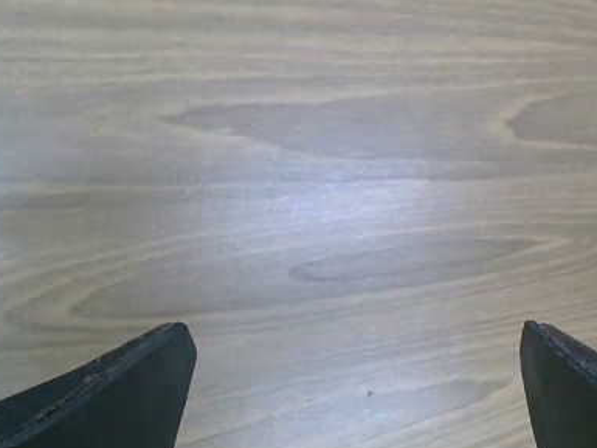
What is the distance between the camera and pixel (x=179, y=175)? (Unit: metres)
0.274 m.
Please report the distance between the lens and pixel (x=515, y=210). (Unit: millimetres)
344 mm.
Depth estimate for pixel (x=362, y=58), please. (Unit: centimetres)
30.9 cm.
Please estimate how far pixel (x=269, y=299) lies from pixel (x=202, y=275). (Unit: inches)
1.3 in.
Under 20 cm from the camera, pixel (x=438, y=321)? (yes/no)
No.
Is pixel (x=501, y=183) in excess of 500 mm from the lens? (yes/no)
No.
